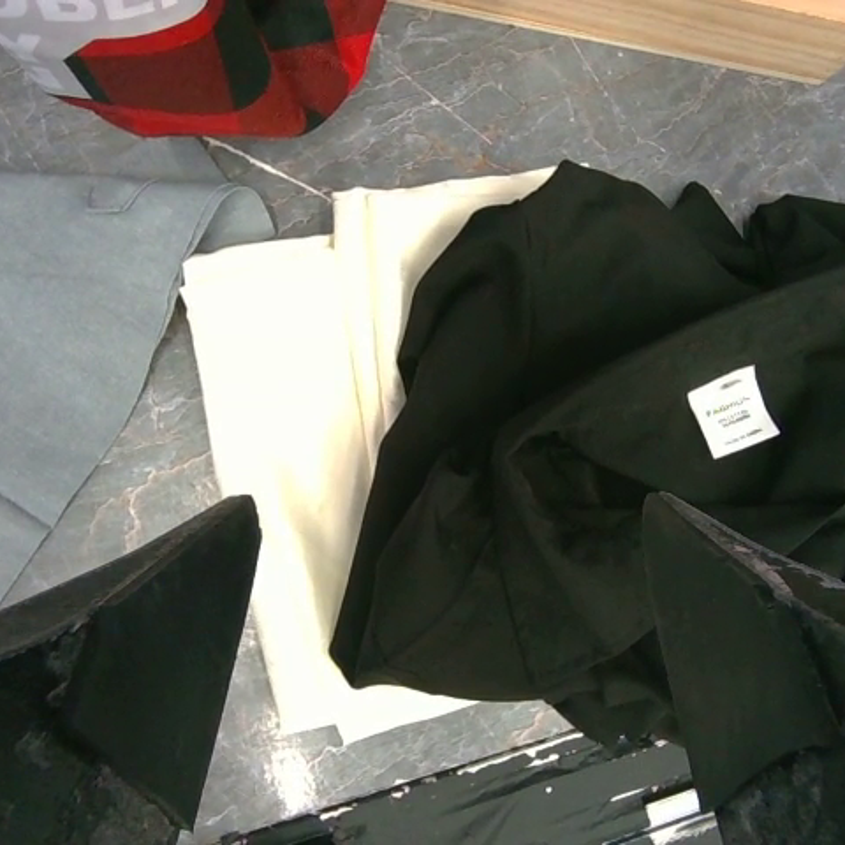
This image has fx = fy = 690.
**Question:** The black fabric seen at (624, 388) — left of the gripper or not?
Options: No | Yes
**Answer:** No

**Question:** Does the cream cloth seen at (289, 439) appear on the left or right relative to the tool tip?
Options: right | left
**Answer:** left

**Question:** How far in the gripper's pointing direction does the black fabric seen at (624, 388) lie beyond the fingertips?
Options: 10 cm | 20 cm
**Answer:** 10 cm

